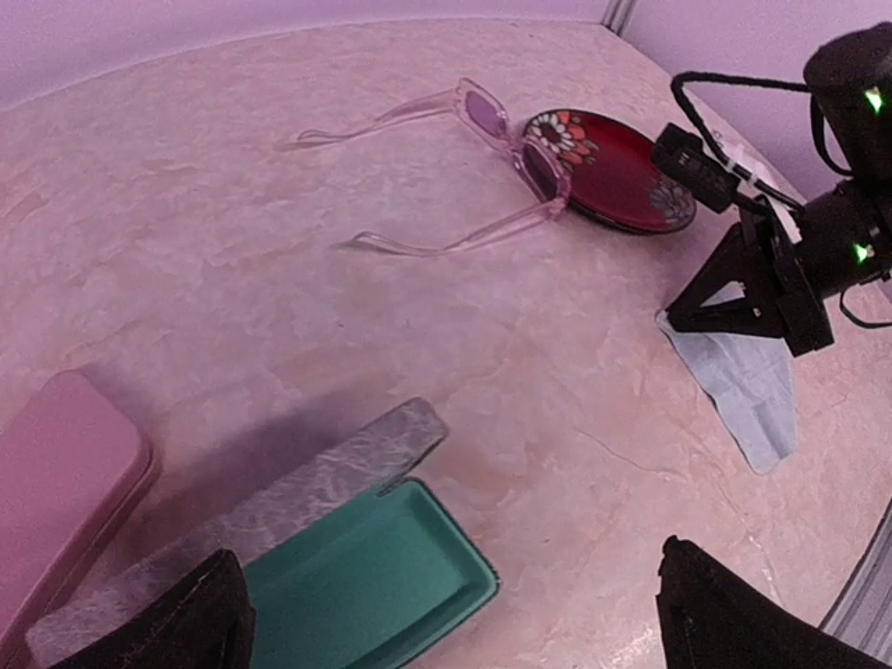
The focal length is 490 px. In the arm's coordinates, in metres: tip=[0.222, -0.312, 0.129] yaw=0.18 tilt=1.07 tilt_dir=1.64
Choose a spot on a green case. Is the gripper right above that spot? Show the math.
Green case: at (377, 581)
Spot straight below the gripper: (397, 606)
Error right in the picture ≈ -0.009 m
Error up in the picture ≈ 0.011 m
Picture right, in the arm's axes = (cos(yaw), sin(yaw)) = (cos(0.18), sin(0.18)) = (0.984, 0.179)
Picture up, in the arm's axes = (-sin(yaw), cos(yaw)) = (-0.179, 0.984)
Move = error right · picture right + error up · picture up = -0.009 · (0.984, 0.179) + 0.011 · (-0.179, 0.984) = (-0.011, 0.009) m
Goal = tip + move = (0.222, -0.312) + (-0.011, 0.009) = (0.211, -0.303) m
Length of the move = √((-0.011)² + 0.009²) = 0.014 m
Lined up (within 0.02 m)? 0.014 < 0.02, so yes
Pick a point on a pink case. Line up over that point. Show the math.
Pink case: at (78, 466)
Spot straight below the gripper: (397, 606)
Error right in the picture ≈ -0.144 m
Error up in the picture ≈ 0.037 m
Picture right, in the arm's axes = (cos(yaw), sin(yaw)) = (cos(0.18), sin(0.18)) = (0.984, 0.179)
Picture up, in the arm's axes = (-sin(yaw), cos(yaw)) = (-0.179, 0.984)
Move = error right · picture right + error up · picture up = -0.144 · (0.984, 0.179) + 0.037 · (-0.179, 0.984) = (-0.148, 0.011) m
Goal = tip + move = (0.222, -0.312) + (-0.148, 0.011) = (0.074, -0.301) m
Length of the move = √((-0.148)² + 0.011²) = 0.148 m
Already lined up (within 0.02 m)? 0.148 ≥ 0.02, so no
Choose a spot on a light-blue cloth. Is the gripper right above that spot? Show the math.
Light-blue cloth: at (744, 372)
Spot straight below the gripper: (397, 606)
Error right in the picture ≈ 0.237 m
Error up in the picture ≈ 0.136 m
Picture right, in the arm's axes = (cos(yaw), sin(yaw)) = (cos(0.18), sin(0.18)) = (0.984, 0.179)
Picture up, in the arm's axes = (-sin(yaw), cos(yaw)) = (-0.179, 0.984)
Move = error right · picture right + error up · picture up = 0.237 · (0.984, 0.179) + 0.136 · (-0.179, 0.984) = (0.209, 0.176) m
Goal = tip + move = (0.222, -0.312) + (0.209, 0.176) = (0.431, -0.136) m
Length of the move = √(0.209² + 0.176²) = 0.273 m
Lined up (within 0.02 m)? 0.273 ≥ 0.02, so no
